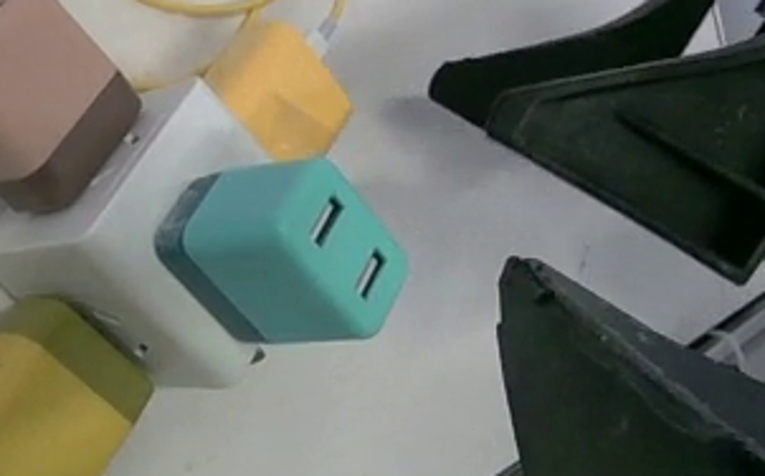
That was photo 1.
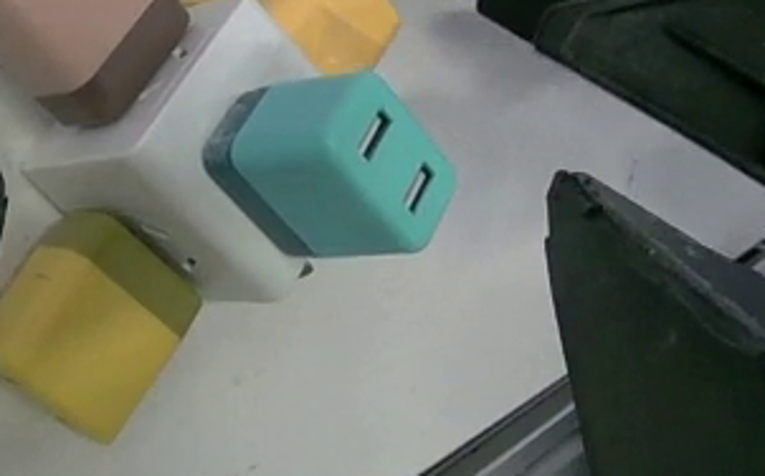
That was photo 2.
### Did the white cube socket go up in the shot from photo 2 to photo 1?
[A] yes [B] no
[B]

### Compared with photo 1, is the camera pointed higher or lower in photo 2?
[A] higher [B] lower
[B]

